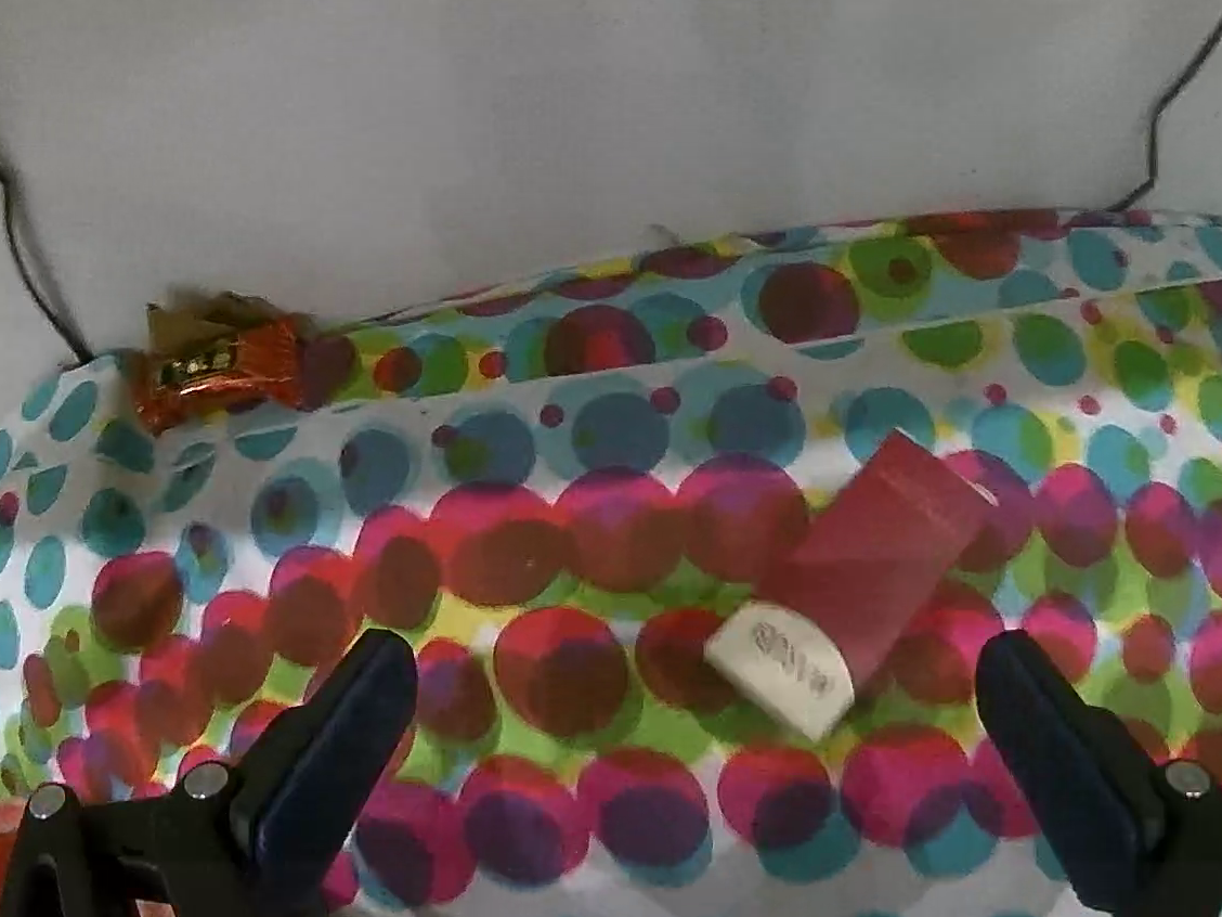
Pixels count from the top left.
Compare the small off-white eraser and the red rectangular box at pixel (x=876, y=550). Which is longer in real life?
The red rectangular box

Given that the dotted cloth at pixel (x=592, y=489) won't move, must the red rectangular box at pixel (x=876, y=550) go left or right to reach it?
Left

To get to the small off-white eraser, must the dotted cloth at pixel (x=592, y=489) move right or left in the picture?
Right

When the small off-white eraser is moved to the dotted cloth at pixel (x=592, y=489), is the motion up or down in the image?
Up

